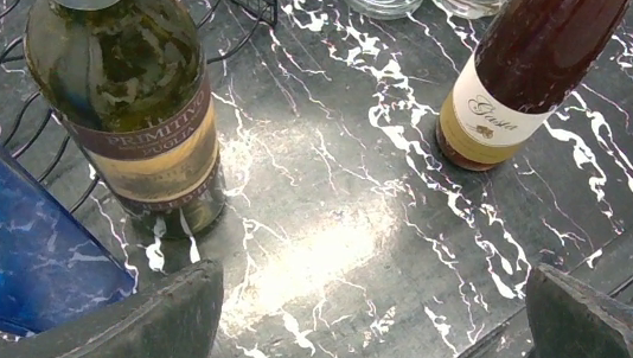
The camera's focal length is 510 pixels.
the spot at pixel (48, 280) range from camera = 257 mm.
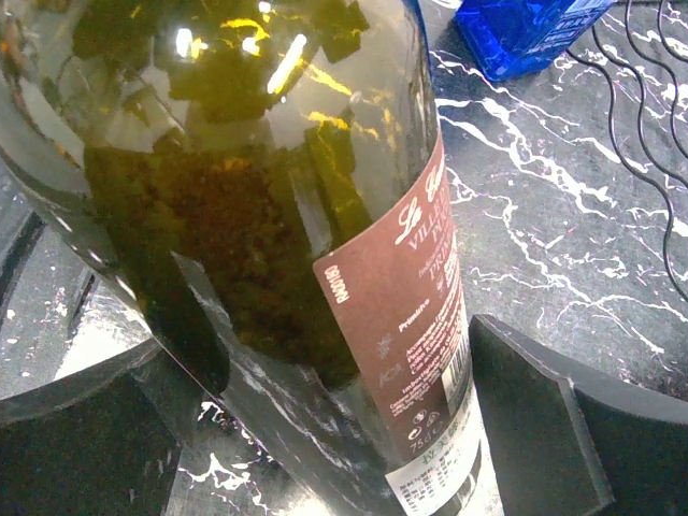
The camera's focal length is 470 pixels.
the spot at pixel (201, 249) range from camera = 64 mm.
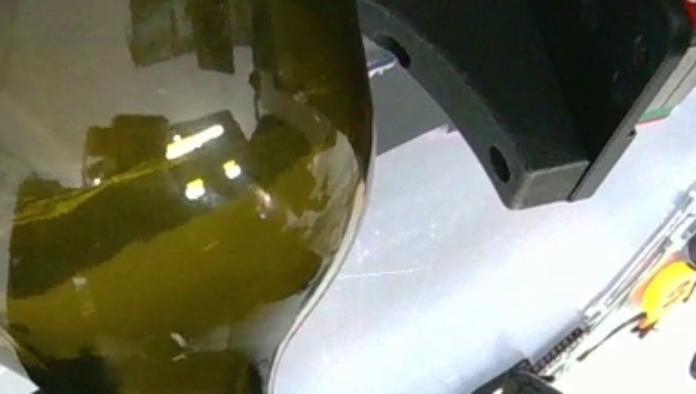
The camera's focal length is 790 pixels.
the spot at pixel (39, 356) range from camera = 104 mm.
